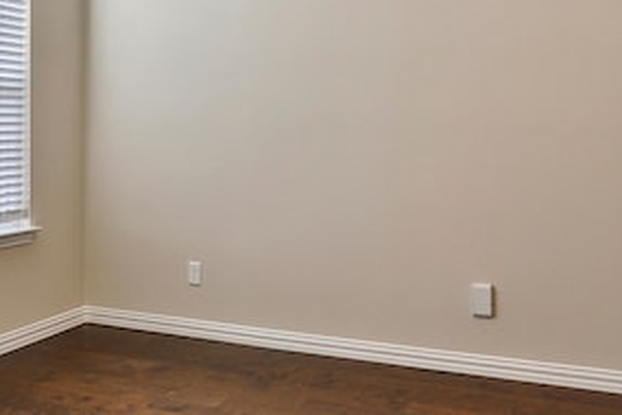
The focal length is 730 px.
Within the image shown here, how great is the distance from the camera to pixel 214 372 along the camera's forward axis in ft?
10.8

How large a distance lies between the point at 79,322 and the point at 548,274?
2451 millimetres

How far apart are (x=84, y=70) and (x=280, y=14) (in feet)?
3.97

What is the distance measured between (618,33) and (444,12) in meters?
0.71

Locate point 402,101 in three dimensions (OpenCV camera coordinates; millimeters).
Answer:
(410, -485, 3288)

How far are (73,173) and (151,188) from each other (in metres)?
0.47

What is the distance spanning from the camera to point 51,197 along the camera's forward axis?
12.4 feet

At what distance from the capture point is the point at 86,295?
13.3 feet

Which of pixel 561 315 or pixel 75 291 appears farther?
pixel 75 291

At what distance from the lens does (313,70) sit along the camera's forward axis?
11.3 ft

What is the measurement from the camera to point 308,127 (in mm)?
3478

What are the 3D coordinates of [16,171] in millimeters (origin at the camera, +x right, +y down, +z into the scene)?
(-1473, -185, 3574)

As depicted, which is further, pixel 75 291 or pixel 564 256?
pixel 75 291

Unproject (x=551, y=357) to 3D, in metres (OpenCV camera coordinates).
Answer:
(0.99, 0.61, 3.17)

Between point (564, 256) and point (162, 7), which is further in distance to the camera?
point (162, 7)

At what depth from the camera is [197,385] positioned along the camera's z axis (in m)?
3.12

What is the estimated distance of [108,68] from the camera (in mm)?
3864

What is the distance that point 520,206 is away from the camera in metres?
3.15

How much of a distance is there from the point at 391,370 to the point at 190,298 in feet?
3.65

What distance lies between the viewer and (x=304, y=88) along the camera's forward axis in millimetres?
3462

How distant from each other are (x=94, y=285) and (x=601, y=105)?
8.93 ft
